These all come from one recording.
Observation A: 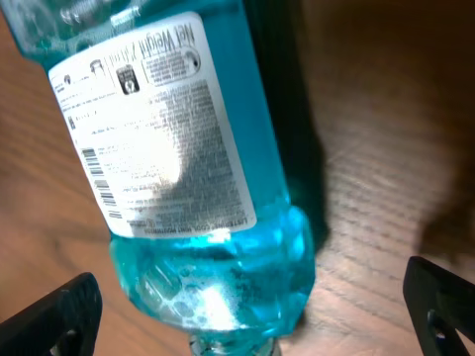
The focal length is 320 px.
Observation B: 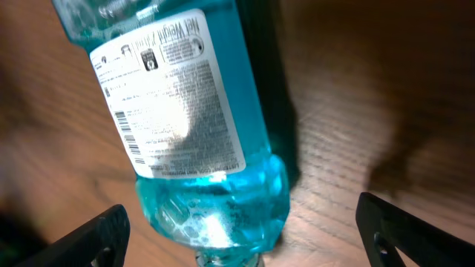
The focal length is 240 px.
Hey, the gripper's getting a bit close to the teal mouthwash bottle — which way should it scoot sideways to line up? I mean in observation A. Left.
